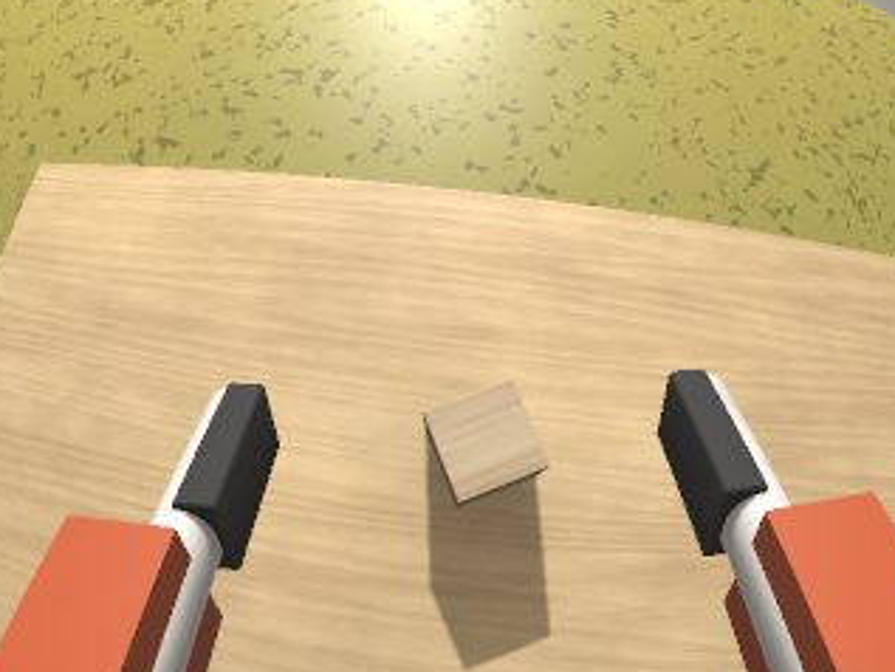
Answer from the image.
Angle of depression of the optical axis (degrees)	71
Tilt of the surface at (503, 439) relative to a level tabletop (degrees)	0
